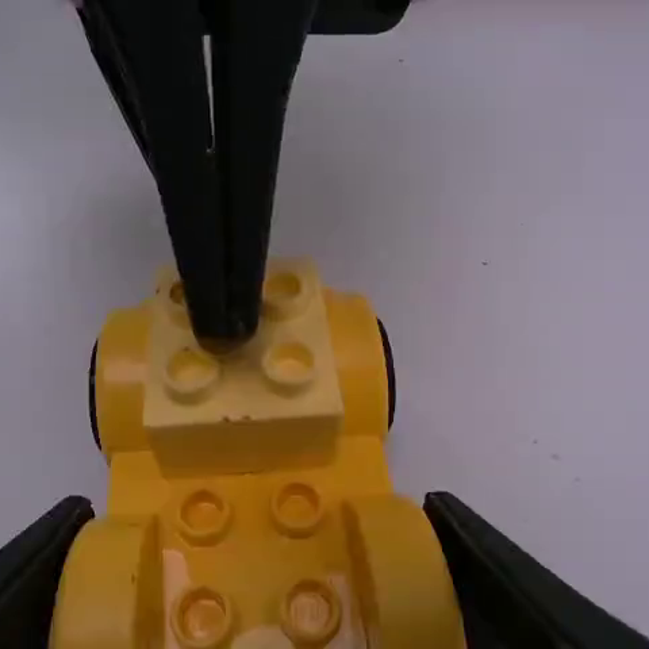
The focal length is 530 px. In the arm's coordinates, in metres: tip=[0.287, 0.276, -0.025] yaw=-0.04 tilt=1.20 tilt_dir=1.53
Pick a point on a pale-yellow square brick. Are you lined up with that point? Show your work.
Pale-yellow square brick: at (242, 409)
Going straight down, the gripper lands at: (263, 525)
Error right in the picture ≈ -0.002 m
Error up in the picture ≈ 0.011 m
Picture right, in the arm's axes = (cos(yaw), sin(yaw)) = (cos(-0.04), sin(-0.04)) = (0.999, -0.040)
Picture up, in the arm's axes = (-sin(yaw), cos(yaw)) = (0.040, 0.999)
Move = error right · picture right + error up · picture up = -0.002 · (0.999, -0.040) + 0.011 · (0.040, 0.999) = (-0.002, 0.011) m
New position = tip + move = (0.287, 0.276) + (-0.002, 0.011) = (0.285, 0.287) m
Length of the move = √((-0.002)² + 0.011²) = 0.011 m
Lined up (within 0.02 m)? 0.011 < 0.02, so yes
